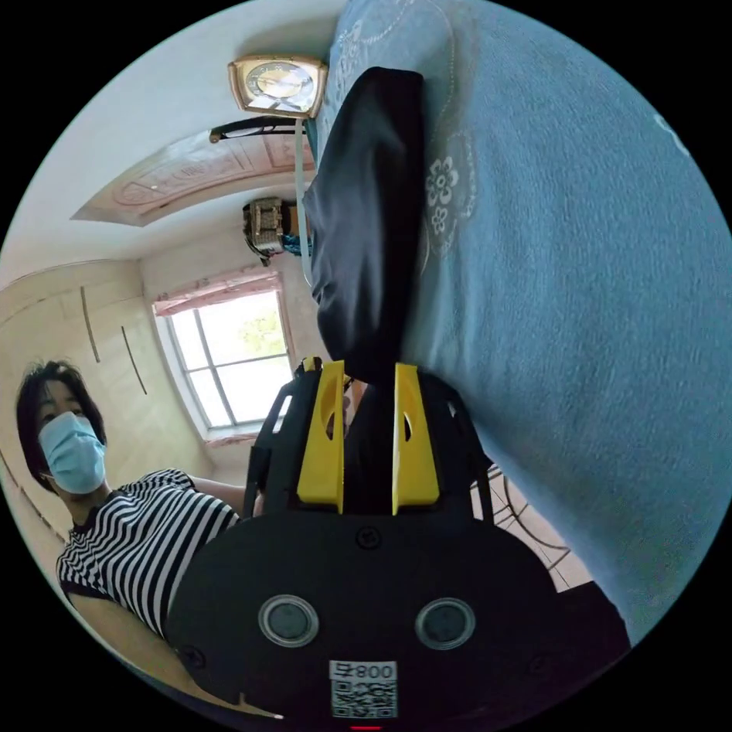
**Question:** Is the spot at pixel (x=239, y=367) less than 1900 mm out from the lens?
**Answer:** no

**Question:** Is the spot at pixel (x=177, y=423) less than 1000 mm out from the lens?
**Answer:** no

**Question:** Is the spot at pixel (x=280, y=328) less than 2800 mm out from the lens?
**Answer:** no

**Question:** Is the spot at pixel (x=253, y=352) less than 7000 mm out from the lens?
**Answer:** yes

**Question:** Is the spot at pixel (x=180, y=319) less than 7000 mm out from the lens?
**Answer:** yes

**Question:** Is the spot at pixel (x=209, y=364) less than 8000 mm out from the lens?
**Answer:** yes

